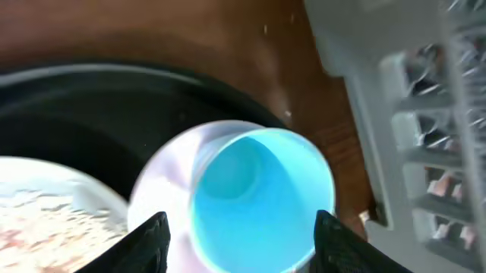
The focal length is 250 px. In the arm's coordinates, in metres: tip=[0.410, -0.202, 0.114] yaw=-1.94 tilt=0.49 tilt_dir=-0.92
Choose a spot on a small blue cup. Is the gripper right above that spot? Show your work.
Small blue cup: pixel (258, 198)
Going straight down, the gripper lands at: (205, 171)
Gap right in the image ≈ 0.045 m
Gap up in the image ≈ -0.023 m
Image right, in the arm's axes = (cos(yaw), sin(yaw)) = (cos(-1.94), sin(-1.94)) = (-0.361, -0.933)
Image up, in the arm's axes = (-sin(yaw), cos(yaw)) = (0.933, -0.361)
Move = gap right × image right + gap up × image up = 0.045 × (-0.361, -0.933) + (-0.023) × (0.933, -0.361) = (-0.038, -0.034) m
New position = tip + move = (0.410, -0.202) + (-0.038, -0.034) = (0.372, -0.236) m
Length of the move = √((-0.038)² + (-0.034)²) = 0.051 m
Lined up (within 0.02 m)? 0.051 ≥ 0.02, so no
